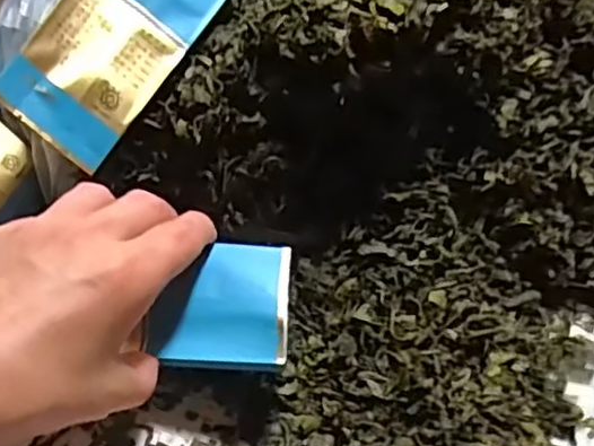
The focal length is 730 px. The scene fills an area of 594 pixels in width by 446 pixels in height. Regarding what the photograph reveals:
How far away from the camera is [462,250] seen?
0.346 meters

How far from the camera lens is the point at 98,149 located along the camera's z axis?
1.044 feet

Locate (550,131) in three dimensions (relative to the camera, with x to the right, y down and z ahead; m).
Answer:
(0.107, -0.037, 0.350)

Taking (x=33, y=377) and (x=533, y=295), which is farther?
(x=533, y=295)

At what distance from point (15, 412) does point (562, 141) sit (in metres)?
0.261

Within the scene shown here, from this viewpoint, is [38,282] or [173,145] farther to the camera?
[173,145]

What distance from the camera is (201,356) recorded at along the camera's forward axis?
300mm

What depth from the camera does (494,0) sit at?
32.7cm

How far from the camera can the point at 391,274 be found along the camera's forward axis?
336 millimetres

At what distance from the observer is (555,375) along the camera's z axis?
1.150 ft

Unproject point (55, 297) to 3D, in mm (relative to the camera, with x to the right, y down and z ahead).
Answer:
(-83, 25, 239)

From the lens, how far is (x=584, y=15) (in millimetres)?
349

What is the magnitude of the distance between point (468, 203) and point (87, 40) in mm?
182

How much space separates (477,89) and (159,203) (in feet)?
0.457

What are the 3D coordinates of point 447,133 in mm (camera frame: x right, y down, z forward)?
(64, -37, 345)

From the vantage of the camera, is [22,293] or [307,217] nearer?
[22,293]

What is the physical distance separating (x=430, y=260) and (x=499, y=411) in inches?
2.85

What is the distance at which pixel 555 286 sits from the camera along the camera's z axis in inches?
14.34

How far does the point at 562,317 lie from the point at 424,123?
118 mm

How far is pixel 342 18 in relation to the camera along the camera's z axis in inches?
12.33

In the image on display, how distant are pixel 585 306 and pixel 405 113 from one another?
5.17 inches
